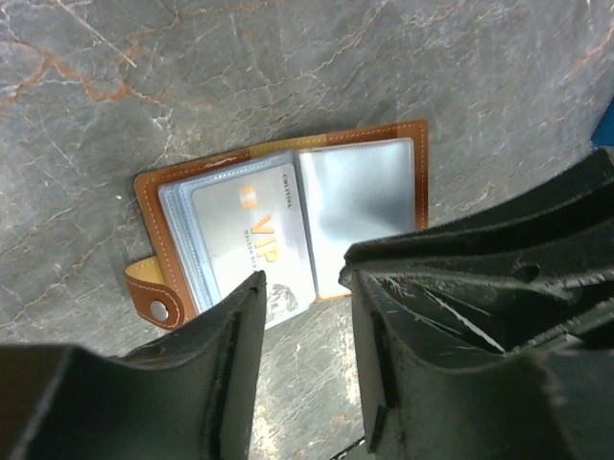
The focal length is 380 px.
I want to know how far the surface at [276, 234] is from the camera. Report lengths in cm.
20.1
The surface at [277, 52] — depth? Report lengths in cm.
18.9
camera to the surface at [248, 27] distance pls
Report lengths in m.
0.178
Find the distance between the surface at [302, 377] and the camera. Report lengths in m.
0.264
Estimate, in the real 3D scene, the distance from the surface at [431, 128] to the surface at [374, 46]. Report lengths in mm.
74
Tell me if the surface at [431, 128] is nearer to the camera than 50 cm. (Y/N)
Y
